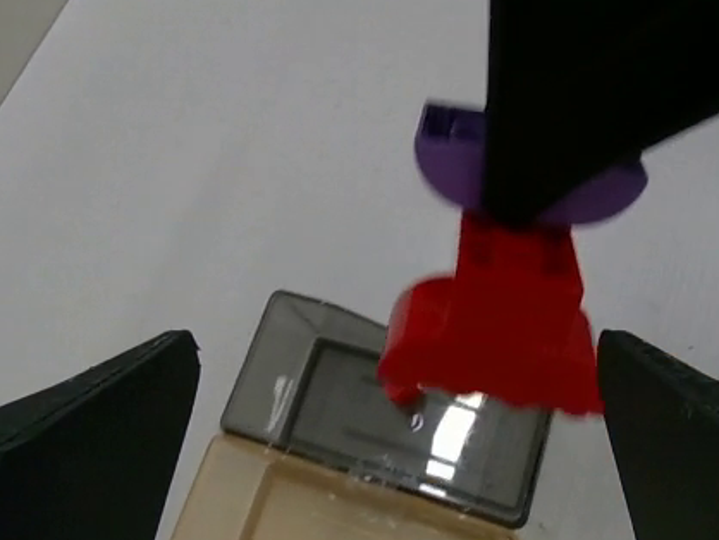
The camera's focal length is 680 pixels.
Seen from the camera, the point at (332, 126) lies at a depth of 48 centimeters.
Between the point at (190, 105) and the point at (16, 420), the one lying at greater depth is the point at (190, 105).
In camera coordinates, the point at (57, 339) has a depth of 48 centimeters.
The point at (448, 50) appears at a camera distance of 48 centimeters.
